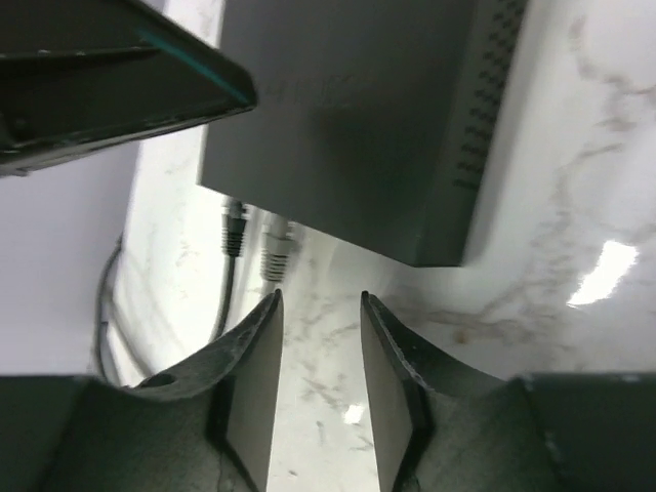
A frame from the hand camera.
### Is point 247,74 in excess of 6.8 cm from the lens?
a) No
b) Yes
b) Yes

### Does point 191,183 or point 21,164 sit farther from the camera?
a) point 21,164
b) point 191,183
b) point 191,183

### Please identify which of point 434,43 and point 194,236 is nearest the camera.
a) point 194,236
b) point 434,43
b) point 434,43

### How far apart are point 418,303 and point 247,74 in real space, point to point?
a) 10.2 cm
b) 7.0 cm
a) 10.2 cm

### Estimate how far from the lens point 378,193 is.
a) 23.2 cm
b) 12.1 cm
b) 12.1 cm

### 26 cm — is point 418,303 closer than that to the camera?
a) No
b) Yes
b) Yes

